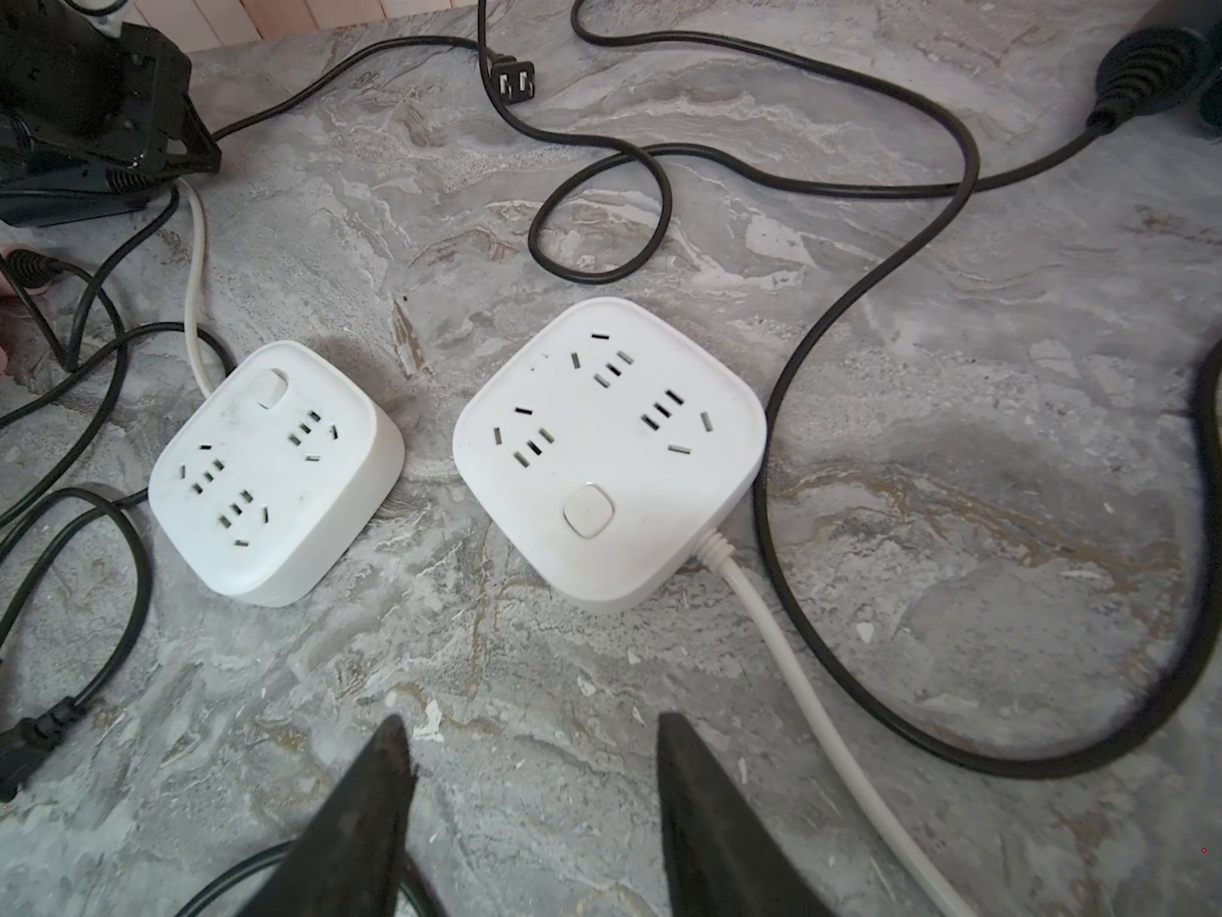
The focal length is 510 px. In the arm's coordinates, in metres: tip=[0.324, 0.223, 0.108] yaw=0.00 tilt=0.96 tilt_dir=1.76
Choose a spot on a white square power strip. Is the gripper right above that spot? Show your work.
White square power strip: at (278, 469)
Going straight down, the gripper lands at: (611, 740)
Offset right in the image: about -0.133 m
Offset up in the image: about 0.096 m
Image right, in the arm's axes = (cos(yaw), sin(yaw)) = (cos(0.00), sin(0.00)) = (1.000, 0.000)
Image up, in the arm's axes = (-sin(yaw), cos(yaw)) = (0.000, 1.000)
Move = offset right * image right + offset up * image up = -0.133 * (1.000, 0.000) + 0.096 * (0.000, 1.000) = (-0.133, 0.096) m
Target = tip + move = (0.324, 0.223) + (-0.133, 0.096) = (0.191, 0.319) m
Length of the move = sqrt((-0.133)^2 + 0.096^2) = 0.164 m
Lined up (within 0.02 m)? 0.164 >= 0.02, so no
